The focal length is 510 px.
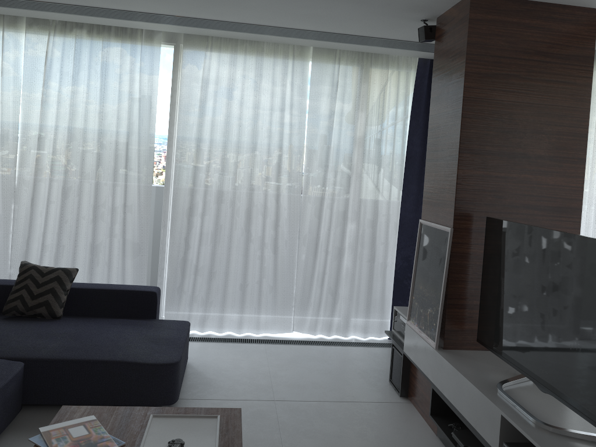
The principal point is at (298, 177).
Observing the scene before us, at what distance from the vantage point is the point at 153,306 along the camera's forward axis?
150 inches

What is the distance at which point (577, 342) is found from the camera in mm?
2072

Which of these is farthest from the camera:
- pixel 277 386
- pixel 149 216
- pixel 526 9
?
pixel 149 216

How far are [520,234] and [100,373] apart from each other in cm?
243

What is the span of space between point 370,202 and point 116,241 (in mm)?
2243

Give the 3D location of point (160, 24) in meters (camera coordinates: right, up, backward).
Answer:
(-1.10, 1.22, -4.11)

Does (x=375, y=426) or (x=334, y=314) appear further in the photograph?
(x=334, y=314)

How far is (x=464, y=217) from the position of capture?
2957mm

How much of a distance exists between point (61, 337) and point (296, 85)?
8.77 ft

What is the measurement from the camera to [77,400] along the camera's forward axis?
2.95 meters

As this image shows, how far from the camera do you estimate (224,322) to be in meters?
4.47

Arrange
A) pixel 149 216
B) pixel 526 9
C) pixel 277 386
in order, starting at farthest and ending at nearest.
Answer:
pixel 149 216, pixel 277 386, pixel 526 9

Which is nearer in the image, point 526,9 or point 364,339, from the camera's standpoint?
point 526,9

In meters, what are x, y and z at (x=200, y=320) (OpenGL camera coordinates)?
(-0.84, -1.24, -4.45)

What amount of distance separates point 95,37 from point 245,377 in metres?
3.02

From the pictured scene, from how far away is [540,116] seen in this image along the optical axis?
3001 mm

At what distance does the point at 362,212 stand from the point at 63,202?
256cm

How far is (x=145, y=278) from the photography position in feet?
14.6

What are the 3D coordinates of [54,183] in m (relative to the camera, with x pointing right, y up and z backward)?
(-2.06, -0.05, -4.34)

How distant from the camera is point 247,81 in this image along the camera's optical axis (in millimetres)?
4483

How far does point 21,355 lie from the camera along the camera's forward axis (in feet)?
9.60

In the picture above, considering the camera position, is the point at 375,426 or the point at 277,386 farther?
the point at 277,386

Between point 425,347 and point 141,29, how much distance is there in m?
3.37
